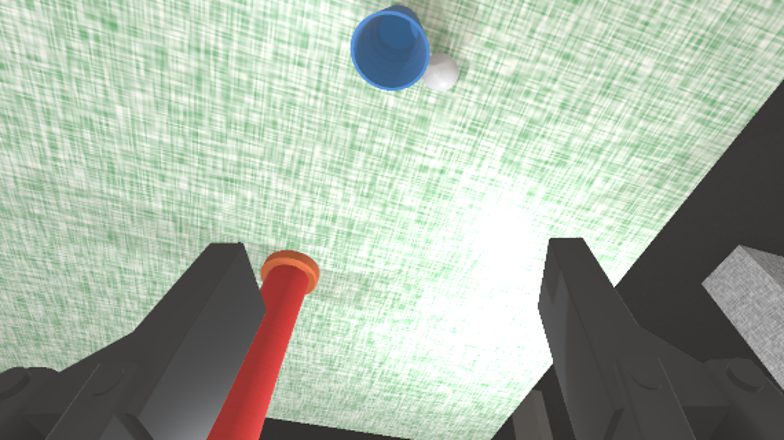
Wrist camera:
Does the hand's line of travel pass the ball at a distance of 3.1 cm or less? Reply YES or NO.
NO

Does the hand's line of travel pass the cup at a distance of 2.9 cm or less? Reply YES or NO.
NO

What is the up/down distance the TCP must travel in the tool frame to align with the surface at (218, 10)? Use centimeters. Reply in plain English.
The gripper's vertical error to the surface at (218, 10), expressed in its own frame, is 1.0 cm up.

How far is the surface at (257, 424) displaced sideways from the gripper fingers? Use centimeters. Reply in plain English.
Taken left-right from the claw, the surface at (257, 424) is located 17.1 cm to the left.

How far up or down in the gripper frame must the TCP shift to be aligned with the surface at (257, 424)? Use centimeters. Reply in plain English.
In gripper coordinates, the vertical delta from the gripper's pointing axis to the surface at (257, 424) is 34.9 cm down.

